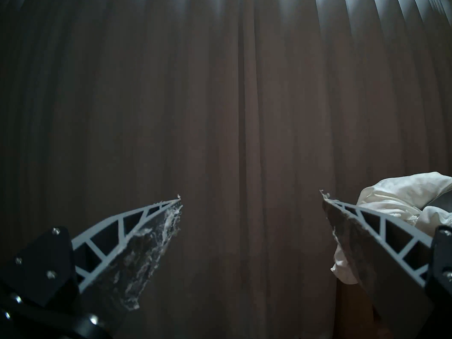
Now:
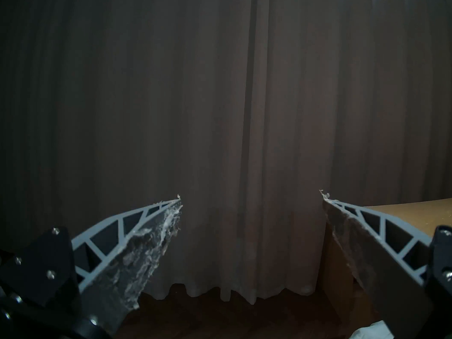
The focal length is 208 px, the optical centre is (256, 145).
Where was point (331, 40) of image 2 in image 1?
[317, 75]
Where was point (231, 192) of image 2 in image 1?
[231, 237]
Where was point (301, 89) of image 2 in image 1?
[294, 124]
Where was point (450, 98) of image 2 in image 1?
[441, 116]
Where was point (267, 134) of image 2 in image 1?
[265, 171]
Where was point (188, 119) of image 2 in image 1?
[182, 162]
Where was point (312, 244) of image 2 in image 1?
[324, 287]
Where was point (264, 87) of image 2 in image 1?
[256, 124]
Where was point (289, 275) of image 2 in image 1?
[303, 323]
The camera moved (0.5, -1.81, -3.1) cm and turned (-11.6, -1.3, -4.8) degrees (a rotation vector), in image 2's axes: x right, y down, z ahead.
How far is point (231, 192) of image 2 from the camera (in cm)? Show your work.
Match in image 1: (231, 237)
Lens distortion: small
Without the rotation = (231, 237) rotated by (11.6, 1.3, 4.8) degrees = (232, 188)
Shift in y = 188 - 192 = -4 px, too small to triangulate
Depth ≈ 100.7 cm
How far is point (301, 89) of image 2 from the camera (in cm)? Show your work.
Match in image 1: (294, 124)
Lens distortion: small
Without the rotation = (294, 124) rotated by (11.6, 1.3, 4.8) degrees = (304, 83)
Shift in y = 83 - 89 = -6 px, too small to triangulate
Depth ≈ 104.9 cm
